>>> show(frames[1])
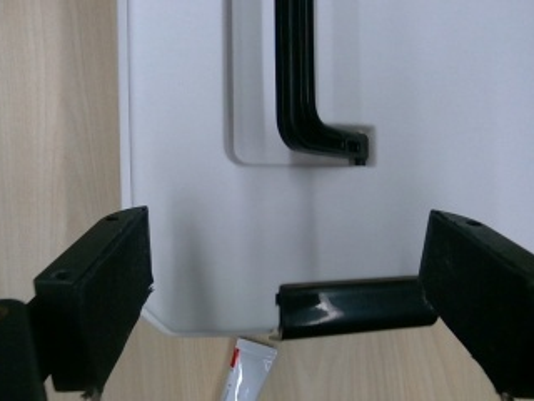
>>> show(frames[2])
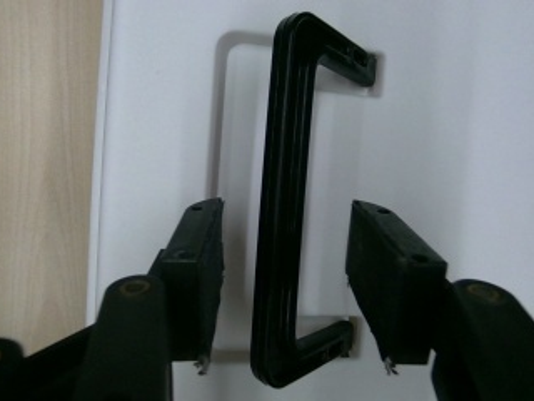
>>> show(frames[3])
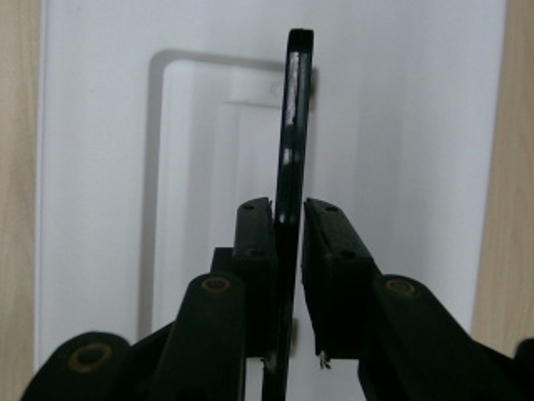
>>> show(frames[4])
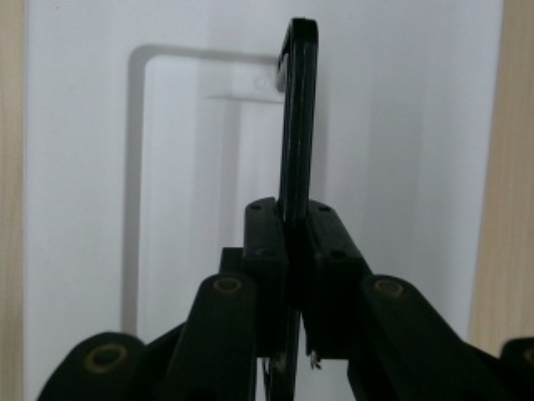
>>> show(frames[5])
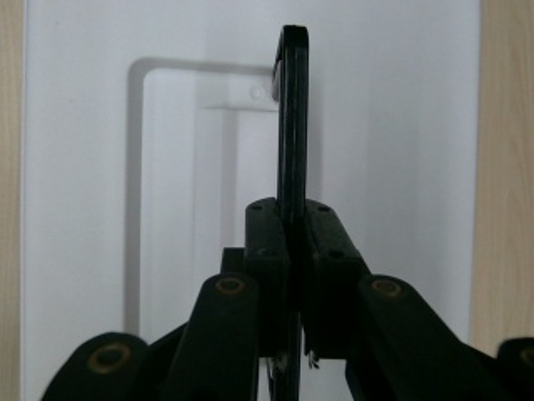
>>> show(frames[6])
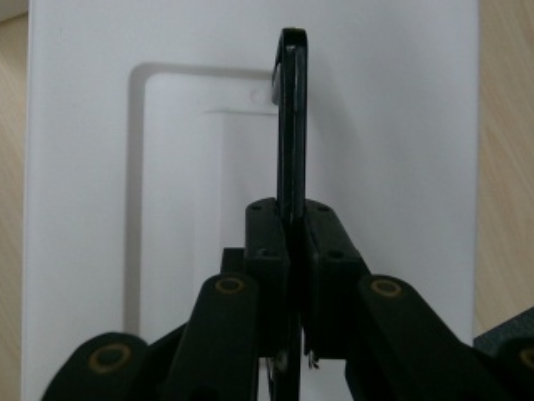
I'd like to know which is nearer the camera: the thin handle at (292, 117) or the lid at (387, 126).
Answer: thin handle
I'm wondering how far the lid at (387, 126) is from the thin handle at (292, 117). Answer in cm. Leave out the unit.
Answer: 6.7
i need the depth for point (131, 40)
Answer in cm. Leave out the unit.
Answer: 11.8
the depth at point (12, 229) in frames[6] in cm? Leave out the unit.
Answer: 22.1
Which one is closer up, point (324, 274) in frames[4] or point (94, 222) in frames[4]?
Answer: point (324, 274) in frames[4]
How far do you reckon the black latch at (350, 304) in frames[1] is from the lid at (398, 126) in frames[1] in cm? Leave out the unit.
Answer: 7.3
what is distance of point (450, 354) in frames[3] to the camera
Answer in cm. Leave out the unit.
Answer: 5.4
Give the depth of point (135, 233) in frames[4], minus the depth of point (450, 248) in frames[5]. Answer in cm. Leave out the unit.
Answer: -8.4
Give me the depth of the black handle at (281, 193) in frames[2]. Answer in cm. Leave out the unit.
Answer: 8.3
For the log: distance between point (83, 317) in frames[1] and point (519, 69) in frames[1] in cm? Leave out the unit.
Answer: 18.8
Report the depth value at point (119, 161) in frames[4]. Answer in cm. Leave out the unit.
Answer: 25.3
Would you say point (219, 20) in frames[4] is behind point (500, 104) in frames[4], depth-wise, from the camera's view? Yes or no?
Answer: No.
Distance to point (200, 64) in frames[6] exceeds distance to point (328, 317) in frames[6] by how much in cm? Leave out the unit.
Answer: 5.1
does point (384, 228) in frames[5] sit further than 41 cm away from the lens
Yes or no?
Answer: No.
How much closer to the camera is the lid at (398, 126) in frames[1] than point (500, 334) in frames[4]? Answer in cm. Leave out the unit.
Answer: 19.2
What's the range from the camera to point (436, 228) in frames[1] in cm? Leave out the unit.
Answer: 9.2
